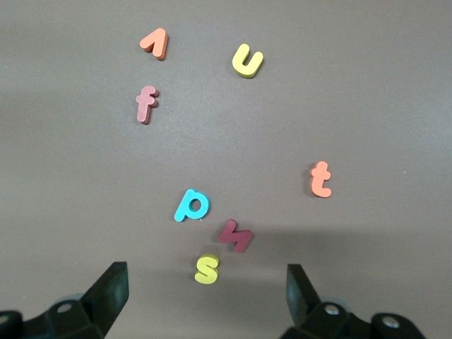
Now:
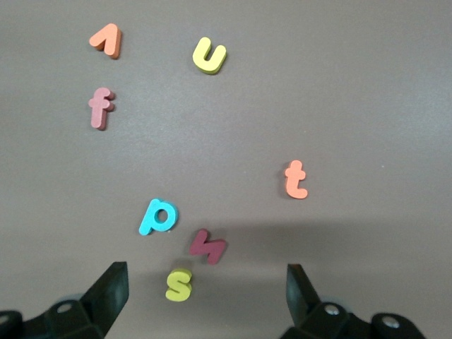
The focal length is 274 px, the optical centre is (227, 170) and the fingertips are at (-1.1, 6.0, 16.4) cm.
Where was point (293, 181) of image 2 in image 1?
[318, 181]
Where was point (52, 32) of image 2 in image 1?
[107, 34]
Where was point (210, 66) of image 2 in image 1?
[248, 70]
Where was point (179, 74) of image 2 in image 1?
[218, 76]
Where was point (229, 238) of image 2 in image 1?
[255, 229]
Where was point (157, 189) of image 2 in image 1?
[192, 180]
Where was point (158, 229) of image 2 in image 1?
[191, 217]
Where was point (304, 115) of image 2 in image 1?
[332, 120]
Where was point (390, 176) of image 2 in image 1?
[410, 182]
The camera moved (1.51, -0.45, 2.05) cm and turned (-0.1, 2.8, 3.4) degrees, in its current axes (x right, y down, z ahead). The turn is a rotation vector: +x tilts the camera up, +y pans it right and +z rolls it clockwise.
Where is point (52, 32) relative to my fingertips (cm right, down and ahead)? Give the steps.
In image 1: (107, 34)
Lens distortion: small
Corrected for the turn = (107, 34) rotated by (0.1, -2.8, -3.4) degrees = (82, 38)
Parallax in x = 82 − 52 = 30 px
Pixels from centre = 82 − 227 = -145 px
Depth = (focal length × move right − pixels from centre × move ahead) ÷ parallax = (274 × 1.51 − (-145) × 2.05) ÷ 30 = (413.74 − (-297.25)) ÷ 30 = 710.99 ÷ 30 = 23.7 cm
Right of the camera ≈ -15.3 cm
Down from the camera ≈ -12.1 cm
Offset = (right, down, depth) − fingertips = (-15.3, -12.1, 23.7) − (-1.1, 6.0, 16.4) = (-14.2, -18.1, 7.3) cm
Between the fingers? no
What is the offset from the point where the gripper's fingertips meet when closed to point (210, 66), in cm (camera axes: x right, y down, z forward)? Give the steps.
In image 1: (248, 70)
Lens distortion: small
Corrected for the turn = (248, 70) rotated by (0.1, -2.8, -3.4) degrees = (229, 69)
Parallax in x = 229 − 210 = 19 px
Pixels from centre = 229 − 227 = 2 px
Depth = (focal length × move right − pixels from centre × move ahead) ÷ parallax = (274 × 1.51 − 2 × 2.05) ÷ 19 = (413.74 − 4.1) ÷ 19 = 409.64 ÷ 19 = 21.6 cm
Right of the camera = (x − centre x) × depth ÷ focal length = (210 − 227) × 21.6 ÷ 274 = -1.3 cm
Down from the camera = (y − centre y) × depth ÷ focal length = (66 − 170) × 21.6 ÷ 274 = -8.2 cm
Offset = (right, down, depth) − fingertips = (-1.3, -8.2, 21.6) − (-1.1, 6.0, 16.4) = (-0.2, -14.2, 5.2) cm
Between the fingers? no
